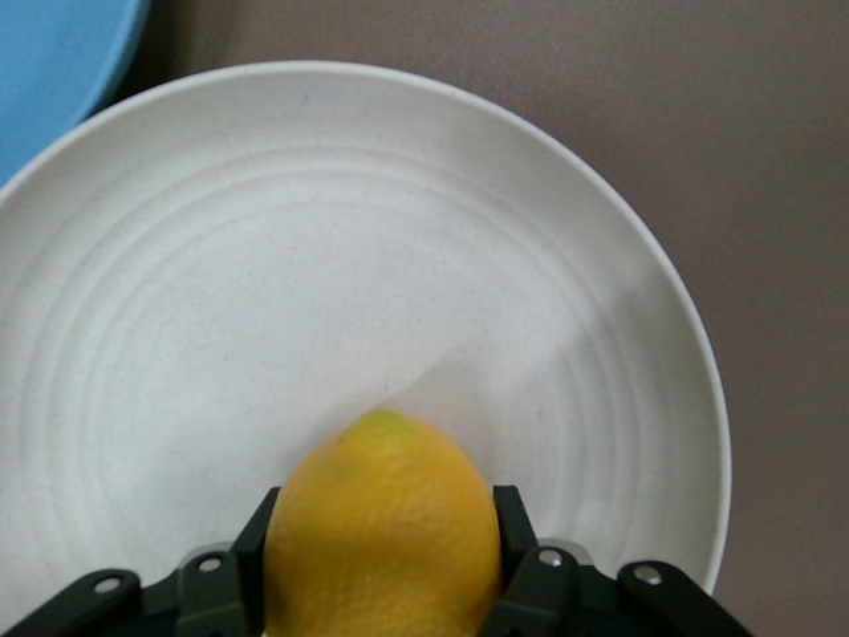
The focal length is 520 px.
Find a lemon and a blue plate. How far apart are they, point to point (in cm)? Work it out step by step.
Lemon: pixel (381, 540), depth ≈ 10.9 cm
Blue plate: pixel (66, 49), depth ≈ 14.1 cm
Gap across the image ≈ 15.2 cm
Depth gap = 14.1 − 10.9 = 3.2 cm
Total distance = √(gap across the image² + depth gap²) = √(15.2² + 3.2²) = 15.5 cm
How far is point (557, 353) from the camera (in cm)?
15.0
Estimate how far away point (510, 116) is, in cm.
12.9
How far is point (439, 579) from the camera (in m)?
0.11
